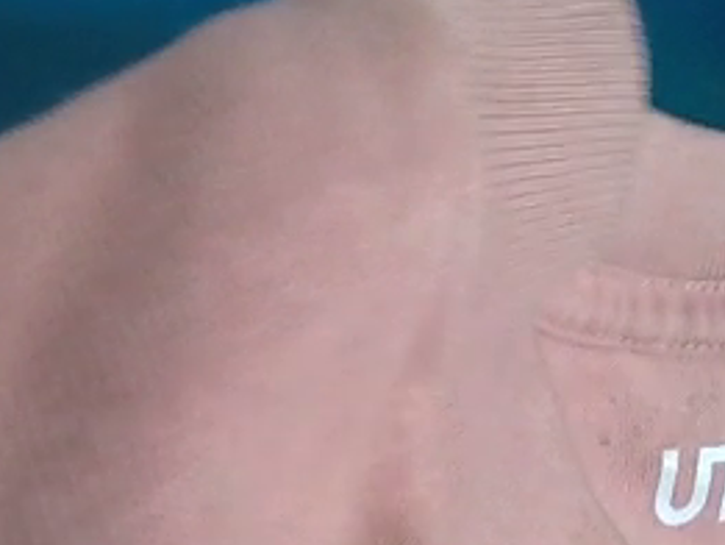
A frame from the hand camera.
In this photo, of the spot at 256,126 and the spot at 604,201, the one closer to the camera is the spot at 256,126.
The camera is separated from the spot at 134,234 by 7.1 centimetres.
Comparing how far the spot at 634,296 and the spot at 106,157 are from the camera, the farther is the spot at 634,296.
The estimated distance from the spot at 231,45 to the spot at 231,95 is 0.6 centimetres.
